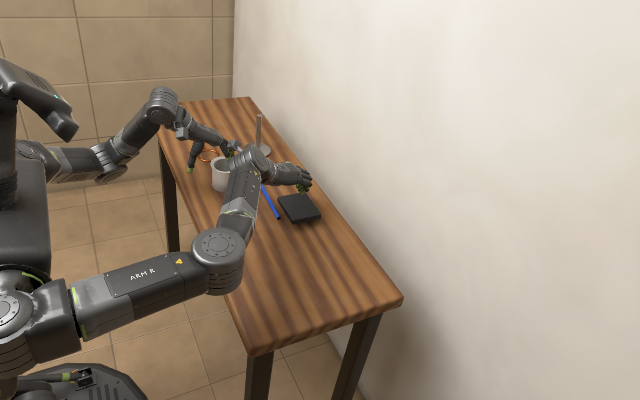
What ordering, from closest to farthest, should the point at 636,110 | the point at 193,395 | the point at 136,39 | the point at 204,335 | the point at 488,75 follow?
the point at 636,110 → the point at 488,75 → the point at 193,395 → the point at 204,335 → the point at 136,39

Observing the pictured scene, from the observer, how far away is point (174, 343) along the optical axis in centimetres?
180.6

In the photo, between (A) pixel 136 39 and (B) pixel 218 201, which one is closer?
(B) pixel 218 201

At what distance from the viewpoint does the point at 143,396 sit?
137.9 centimetres

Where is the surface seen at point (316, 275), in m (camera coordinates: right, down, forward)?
(-0.009, 0.186, 1.116)

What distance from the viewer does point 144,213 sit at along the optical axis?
93.37 inches

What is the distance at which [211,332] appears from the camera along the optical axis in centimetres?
186.9

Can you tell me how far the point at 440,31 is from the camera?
3.451ft

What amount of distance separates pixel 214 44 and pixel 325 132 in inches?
40.56

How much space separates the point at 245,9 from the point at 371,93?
3.572ft

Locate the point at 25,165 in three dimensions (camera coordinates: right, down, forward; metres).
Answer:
(-0.555, -0.065, 0.856)

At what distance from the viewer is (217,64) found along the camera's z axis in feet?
7.814

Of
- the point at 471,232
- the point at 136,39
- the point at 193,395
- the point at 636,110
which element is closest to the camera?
the point at 636,110

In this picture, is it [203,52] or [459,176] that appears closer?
[459,176]

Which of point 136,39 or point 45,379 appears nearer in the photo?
point 45,379

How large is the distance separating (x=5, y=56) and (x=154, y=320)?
50.71 inches

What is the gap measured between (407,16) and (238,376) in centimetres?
138.7

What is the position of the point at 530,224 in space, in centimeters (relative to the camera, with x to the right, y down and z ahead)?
(43.0, 5.0, 92.7)

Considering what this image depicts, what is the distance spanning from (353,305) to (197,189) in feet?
1.881

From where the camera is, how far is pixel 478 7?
3.100ft

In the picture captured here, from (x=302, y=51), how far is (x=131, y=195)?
1.347 metres

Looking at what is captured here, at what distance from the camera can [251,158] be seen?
3.338 feet

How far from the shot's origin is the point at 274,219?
125.9 centimetres
